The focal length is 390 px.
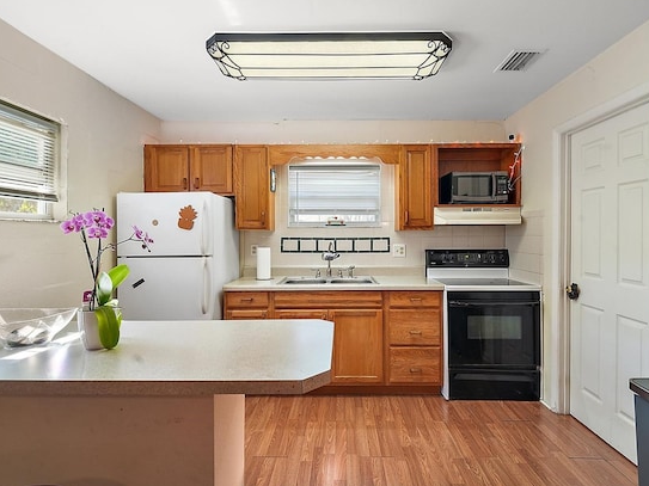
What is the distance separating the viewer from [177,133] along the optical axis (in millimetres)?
3809

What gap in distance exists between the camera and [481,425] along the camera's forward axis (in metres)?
2.66

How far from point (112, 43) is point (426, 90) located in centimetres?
209

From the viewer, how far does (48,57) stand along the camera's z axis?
7.65 feet

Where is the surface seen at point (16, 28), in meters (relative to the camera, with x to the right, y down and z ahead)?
(-1.64, -1.14, 2.10)

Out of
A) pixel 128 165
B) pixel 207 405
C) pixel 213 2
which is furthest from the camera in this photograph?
pixel 128 165

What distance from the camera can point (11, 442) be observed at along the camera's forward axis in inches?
50.6

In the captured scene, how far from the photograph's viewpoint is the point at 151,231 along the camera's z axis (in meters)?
2.97

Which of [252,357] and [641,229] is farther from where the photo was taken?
[641,229]

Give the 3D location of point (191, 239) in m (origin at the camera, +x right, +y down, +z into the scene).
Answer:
(-1.00, -0.03, 2.95)

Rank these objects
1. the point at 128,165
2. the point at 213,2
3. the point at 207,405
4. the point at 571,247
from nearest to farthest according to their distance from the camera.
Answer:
1. the point at 207,405
2. the point at 213,2
3. the point at 571,247
4. the point at 128,165

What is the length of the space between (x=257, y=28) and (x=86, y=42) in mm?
1017

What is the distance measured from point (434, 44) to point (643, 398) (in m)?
1.98

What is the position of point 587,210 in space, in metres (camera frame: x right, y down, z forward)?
(1.78, -0.22, 2.54)

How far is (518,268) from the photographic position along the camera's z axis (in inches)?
135

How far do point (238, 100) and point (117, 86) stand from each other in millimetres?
866

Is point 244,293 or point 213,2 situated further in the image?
point 244,293

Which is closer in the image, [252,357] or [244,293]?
[252,357]

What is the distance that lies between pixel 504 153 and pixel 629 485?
8.68 ft

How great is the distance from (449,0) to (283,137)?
2197mm

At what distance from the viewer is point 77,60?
8.08ft

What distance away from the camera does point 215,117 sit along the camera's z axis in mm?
3638

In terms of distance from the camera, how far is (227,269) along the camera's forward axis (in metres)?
3.40
